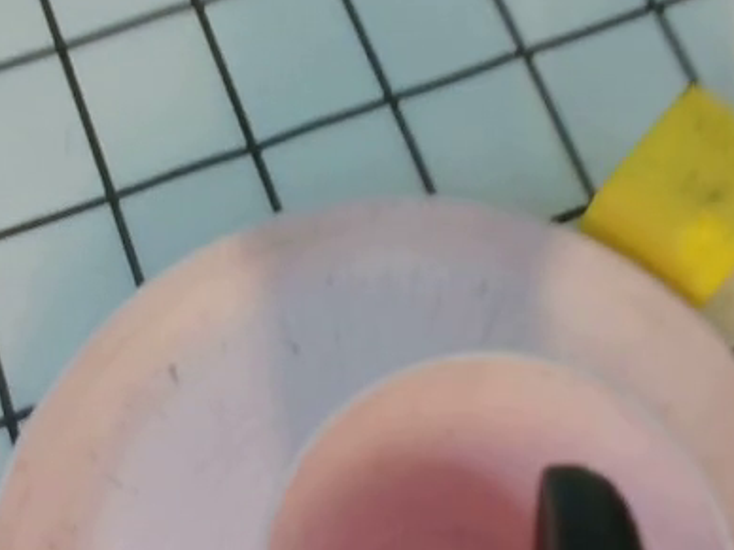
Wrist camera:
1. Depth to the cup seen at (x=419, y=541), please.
269 mm.
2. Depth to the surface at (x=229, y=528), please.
268 mm.
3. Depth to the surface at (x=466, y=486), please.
270 mm.
